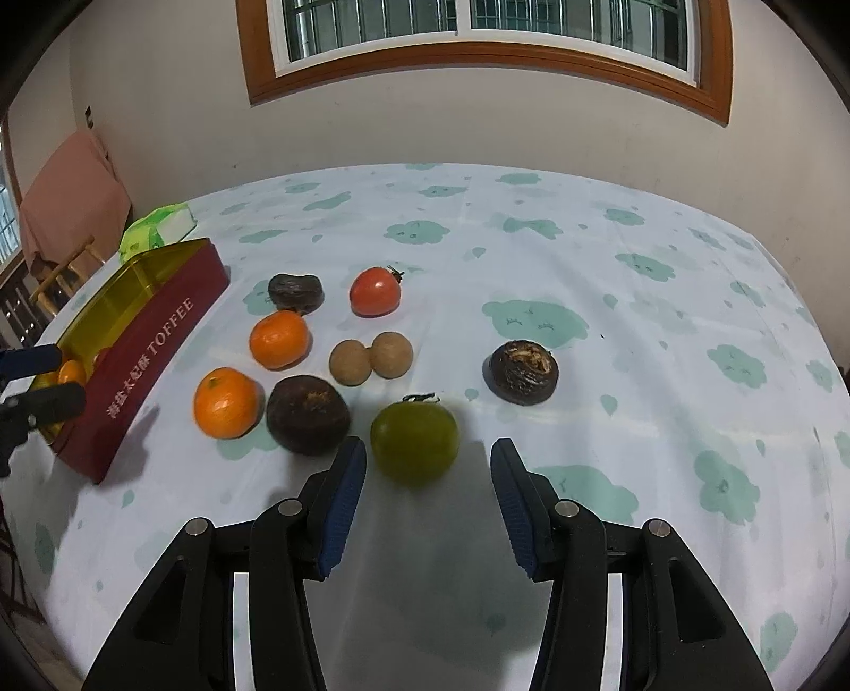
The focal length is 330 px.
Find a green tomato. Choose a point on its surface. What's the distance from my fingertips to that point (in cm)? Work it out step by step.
Where the fingertips would meet: pixel (428, 450), depth ≈ 12.9 cm
Green tomato: pixel (414, 435), depth ≈ 12.6 cm
Ahead = object depth − fingertip depth = 12.6 − 12.9 = -0.3 cm
Right of the fingertips ≈ -0.6 cm
Down from the fingertips ≈ -0.7 cm
Total distance = √(ahead² + right² + down²) = √((-0.3)² + (-0.6)² + (-0.7)²) = 1.0 cm
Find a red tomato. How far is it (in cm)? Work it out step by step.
Location: (376, 291)
Edge pixels: (350, 290), (400, 293)
Span in pixels = √((400 − 350)² + (293 − 290)²) = 50 px
Real span ≈ 3.3 cm
Depth = focal length × real span ÷ span in pixels = 330 × 3.3 ÷ 50 = 21.8 cm
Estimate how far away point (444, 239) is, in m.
0.286
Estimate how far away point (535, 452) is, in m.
0.147
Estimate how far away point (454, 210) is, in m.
0.333
